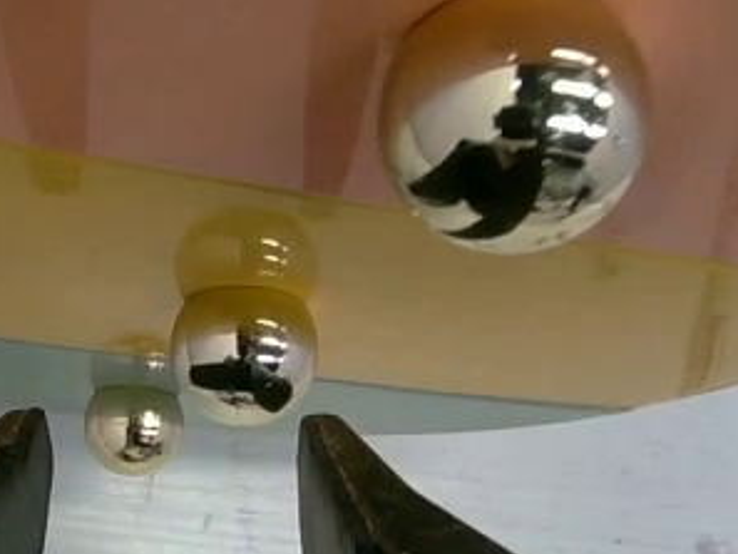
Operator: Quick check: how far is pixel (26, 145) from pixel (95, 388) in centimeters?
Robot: 10.0 cm
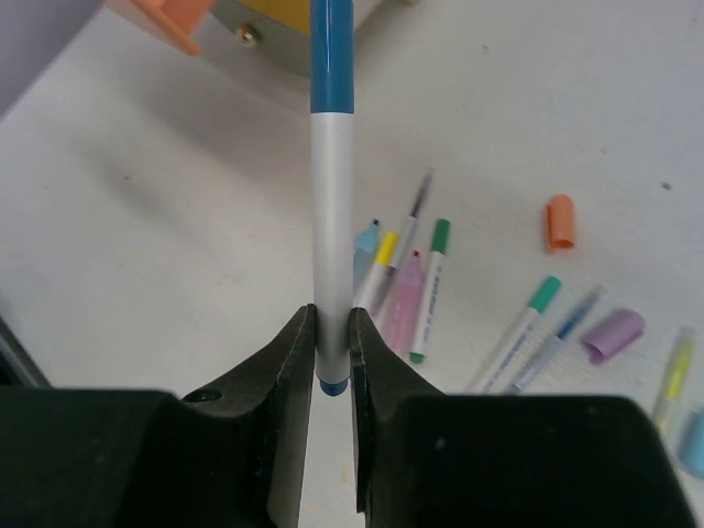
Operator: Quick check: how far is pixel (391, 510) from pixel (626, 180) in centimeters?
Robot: 38.6 cm
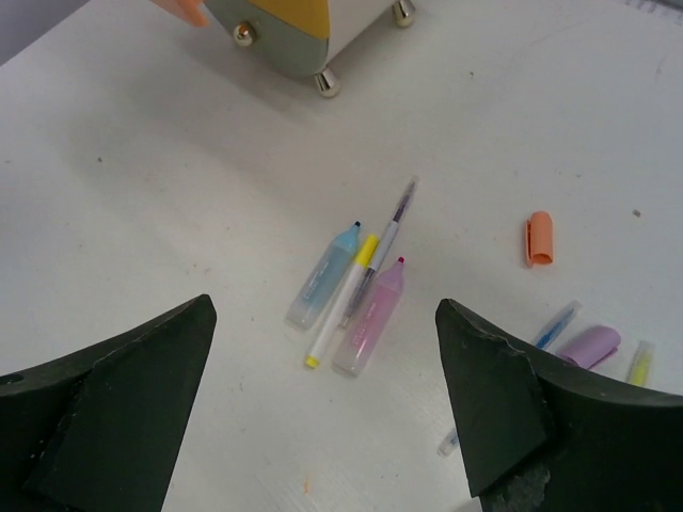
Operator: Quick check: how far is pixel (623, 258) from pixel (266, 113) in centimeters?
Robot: 36.6 cm
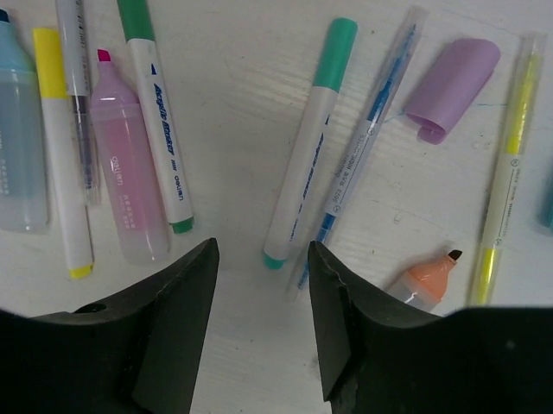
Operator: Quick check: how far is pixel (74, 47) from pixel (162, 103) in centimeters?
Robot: 4.7 cm
